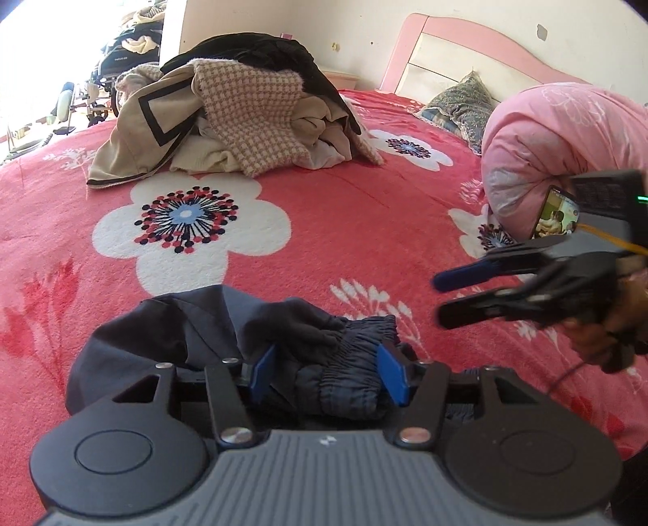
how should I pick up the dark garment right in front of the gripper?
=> Pinch a fold of the fabric and lift slowly so you don't grab the blanket under it.
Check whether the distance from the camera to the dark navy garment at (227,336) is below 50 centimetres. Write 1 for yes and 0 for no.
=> 1
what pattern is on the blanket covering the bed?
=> It has big white flowers with dark centers, plus smaller plant-like prints.
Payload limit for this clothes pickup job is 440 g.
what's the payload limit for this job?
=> 440 g
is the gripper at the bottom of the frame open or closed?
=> Open, jaws apart
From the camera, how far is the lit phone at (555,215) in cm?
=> It's roughly 40.5 centimetres from the lens.
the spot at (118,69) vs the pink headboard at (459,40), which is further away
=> Looks like the spot at (118,69).
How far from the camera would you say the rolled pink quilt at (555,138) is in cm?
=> The depth is 34.6 centimetres.
